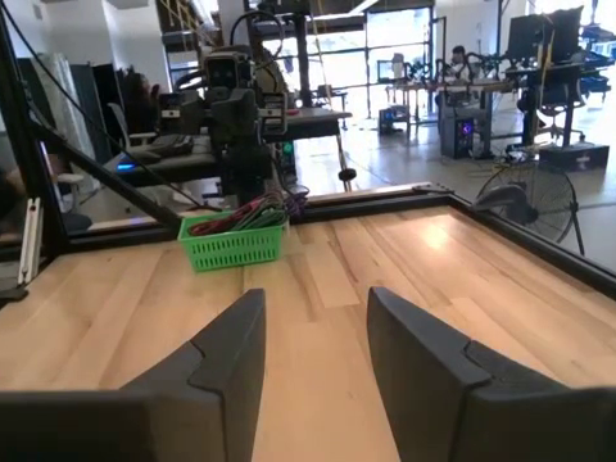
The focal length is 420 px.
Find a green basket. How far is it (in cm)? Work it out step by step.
Position in the image: (241, 248)
Edges: (182, 246), (281, 231)
Size in the image = sqrt((281 - 182)^2 + (246 - 231)^2) = 100 px
Physical size ≈ 13.6 cm
Depth = focal length * physical size / size in the image = 420 * 13.6 / 100 = 57.1 cm
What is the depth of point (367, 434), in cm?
30.5
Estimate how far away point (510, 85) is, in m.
4.29
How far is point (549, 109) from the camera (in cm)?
428.9
